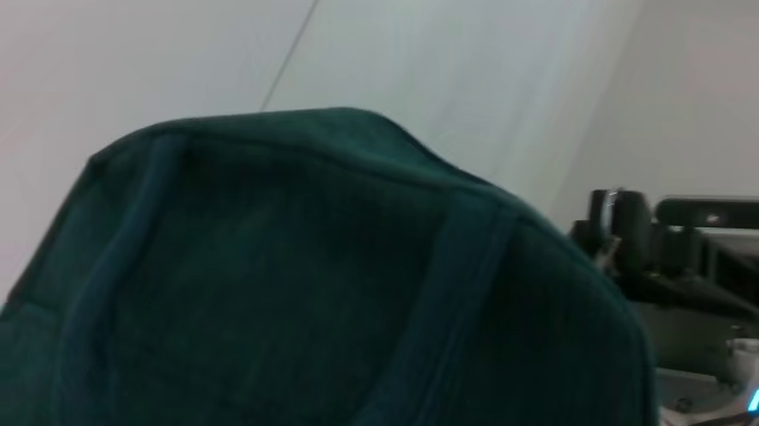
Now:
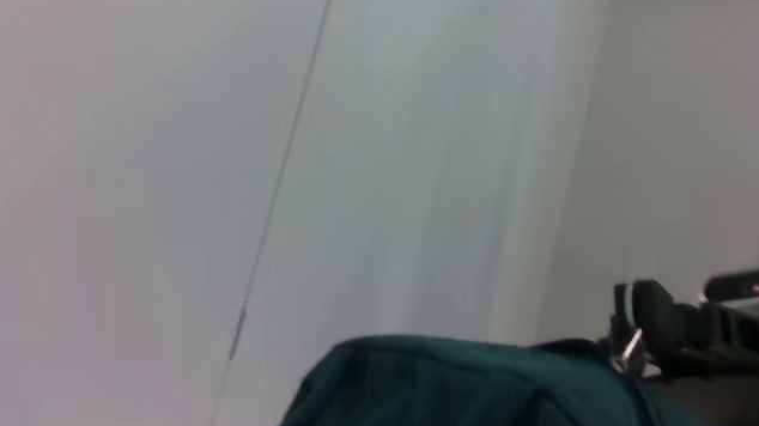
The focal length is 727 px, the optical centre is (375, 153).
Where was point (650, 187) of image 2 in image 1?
[646, 187]
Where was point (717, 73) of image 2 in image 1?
[737, 88]
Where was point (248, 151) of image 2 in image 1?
[250, 41]
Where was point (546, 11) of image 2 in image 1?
out of view
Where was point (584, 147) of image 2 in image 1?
[589, 137]
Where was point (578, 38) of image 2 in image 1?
[606, 25]
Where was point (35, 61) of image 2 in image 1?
out of view
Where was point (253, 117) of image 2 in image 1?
[261, 9]
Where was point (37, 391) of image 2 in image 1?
[0, 217]
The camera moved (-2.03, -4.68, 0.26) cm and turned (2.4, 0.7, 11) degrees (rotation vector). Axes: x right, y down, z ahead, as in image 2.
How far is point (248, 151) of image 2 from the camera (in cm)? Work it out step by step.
Match in image 1: (250, 41)
Lens distortion: small
Corrected for the turn = (250, 41) rotated by (-2.4, -0.7, -11) degrees = (225, 98)
Shift in y = 98 - 151 = -53 px
Pixels from centre = 98 - 153 = -55 px
Depth = (focal length × move down - pixels from centre × move ahead) / shift = (727 × (-4.68) - (-55) × 0.26) / (-53) = (-3402.36 - (-14.3)) / (-53) = -3388.06 / (-53) = 63.9 cm
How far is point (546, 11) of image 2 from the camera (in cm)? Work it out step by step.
Match in image 1: out of view, so can't triangulate
Depth ≈ 134.4 cm
